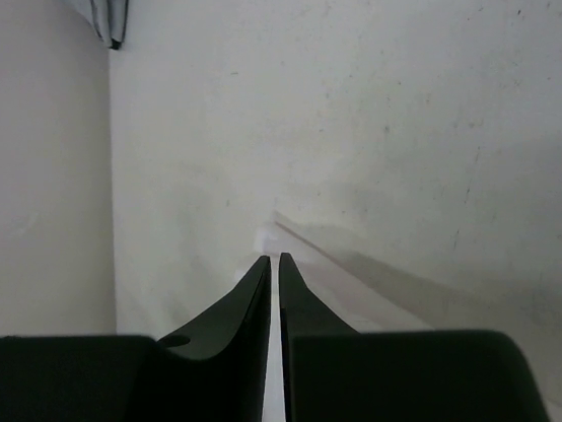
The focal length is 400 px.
Query: camera to the spot at pixel (434, 294) distance pls
Measure in cm.
Result: 14
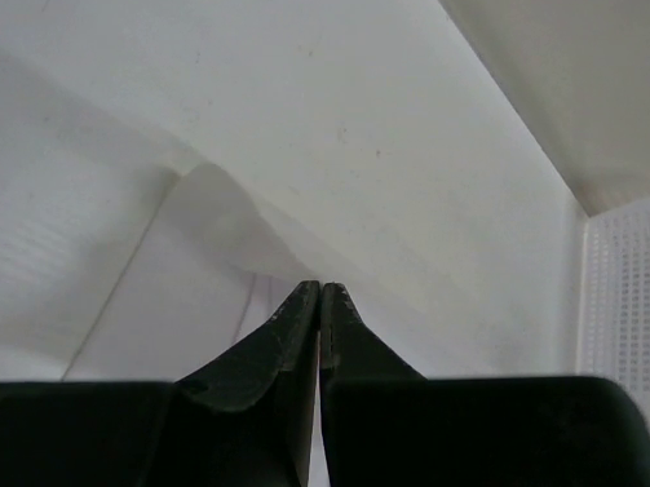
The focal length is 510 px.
Query: camera to the spot at pixel (262, 269) distance pls
Measure in cm.
Result: 30
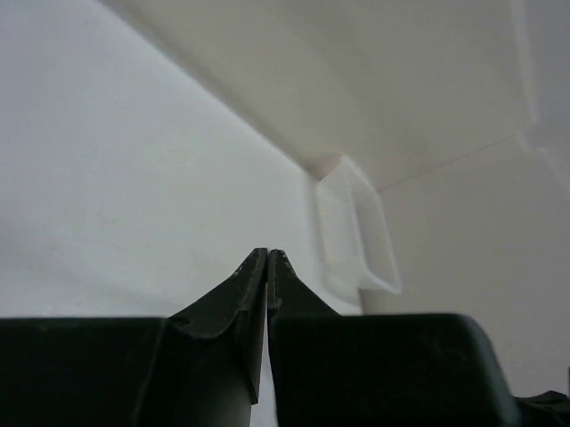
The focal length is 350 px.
Query: camera to the spot at pixel (347, 276) distance pls
Measure in cm.
Result: 84
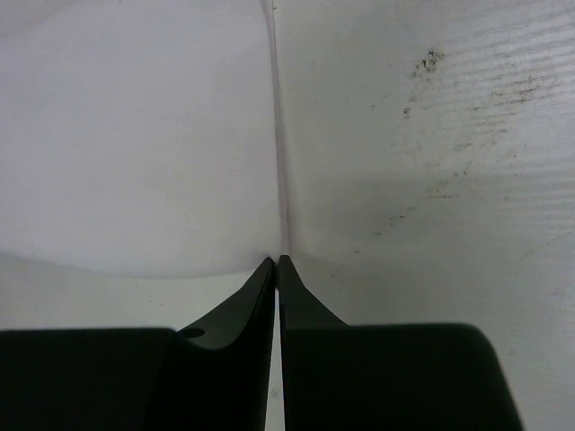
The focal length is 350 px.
Query: camera to the spot at pixel (219, 40) distance pls
Measure in cm.
Result: 17
